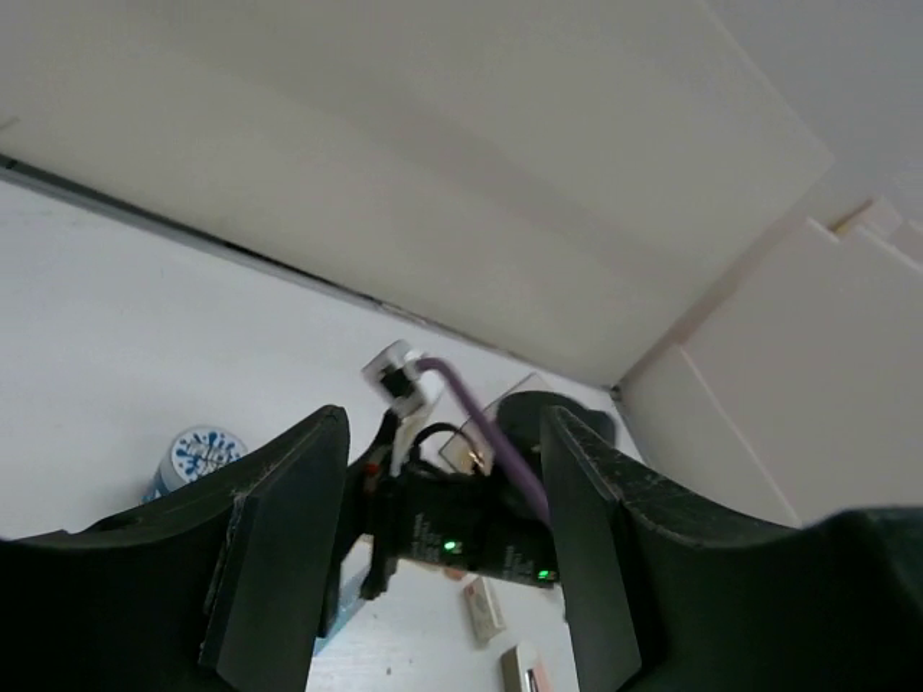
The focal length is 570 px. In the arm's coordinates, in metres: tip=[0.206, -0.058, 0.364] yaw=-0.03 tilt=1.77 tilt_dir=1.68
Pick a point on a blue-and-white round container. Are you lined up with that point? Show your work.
Blue-and-white round container: at (199, 450)
Spot straight below the gripper: below the image
Gap right in the image ≈ -0.046 m
Gap up in the image ≈ 0.194 m
Image right, in the arm's axes = (cos(yaw), sin(yaw)) = (cos(-0.03), sin(-0.03)) = (1.000, -0.030)
Image up, in the arm's axes = (-sin(yaw), cos(yaw)) = (0.030, 1.000)
Move = gap right × image right + gap up × image up = -0.046 × (1.000, -0.030) + 0.194 × (0.030, 1.000) = (-0.040, 0.195) m
Target = tip + move = (0.206, -0.058) + (-0.040, 0.195) = (0.166, 0.137) m
Length of the move = √((-0.040)² + 0.195²) = 0.199 m
Lined up (within 0.02 m)? 0.199 ≥ 0.02, so no
